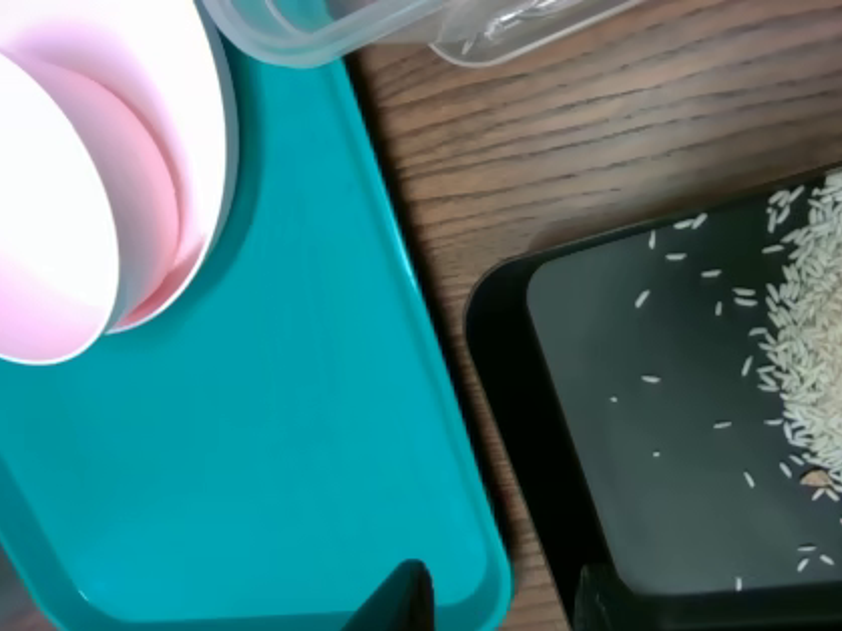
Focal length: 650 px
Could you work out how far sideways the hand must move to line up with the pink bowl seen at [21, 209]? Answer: 21.4 centimeters to the left.
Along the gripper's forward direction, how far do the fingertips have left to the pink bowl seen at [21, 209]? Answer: 21.4 centimeters.
